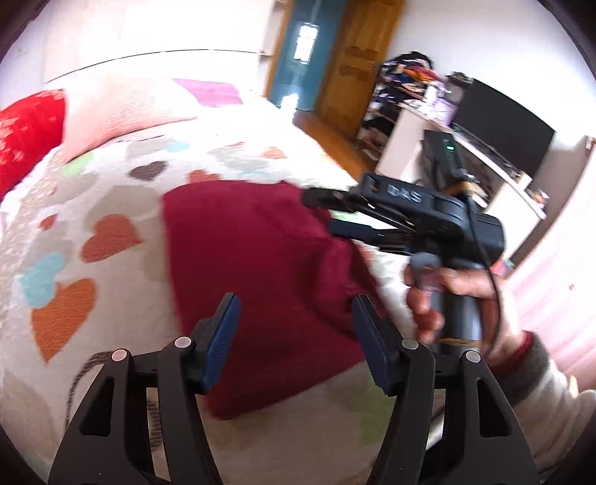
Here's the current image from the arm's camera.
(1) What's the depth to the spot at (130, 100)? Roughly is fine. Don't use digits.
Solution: Thirty-seven centimetres.
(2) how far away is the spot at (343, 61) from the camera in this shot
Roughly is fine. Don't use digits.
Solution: Two hundred nineteen centimetres.
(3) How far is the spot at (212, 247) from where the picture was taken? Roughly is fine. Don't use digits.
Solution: Twenty-three centimetres.
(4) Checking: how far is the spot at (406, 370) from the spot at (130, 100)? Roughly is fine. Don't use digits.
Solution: Sixty-six centimetres.
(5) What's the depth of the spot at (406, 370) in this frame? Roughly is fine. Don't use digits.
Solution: Six centimetres.
